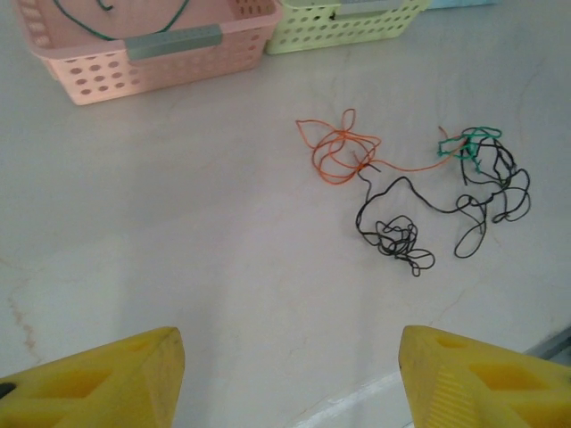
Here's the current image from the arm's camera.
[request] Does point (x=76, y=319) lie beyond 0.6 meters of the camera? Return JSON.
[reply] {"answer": false}
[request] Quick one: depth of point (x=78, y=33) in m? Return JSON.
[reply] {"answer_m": 0.35}
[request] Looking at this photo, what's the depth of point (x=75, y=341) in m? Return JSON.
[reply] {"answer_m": 0.28}
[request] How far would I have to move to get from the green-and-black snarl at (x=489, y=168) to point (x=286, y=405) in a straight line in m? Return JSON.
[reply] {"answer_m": 0.36}
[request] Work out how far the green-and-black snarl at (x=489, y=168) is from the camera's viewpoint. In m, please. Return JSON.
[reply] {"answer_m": 0.44}
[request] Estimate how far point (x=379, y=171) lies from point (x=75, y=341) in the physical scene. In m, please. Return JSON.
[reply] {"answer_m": 0.33}
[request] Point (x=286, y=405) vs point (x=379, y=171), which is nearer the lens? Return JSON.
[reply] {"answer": "point (x=286, y=405)"}
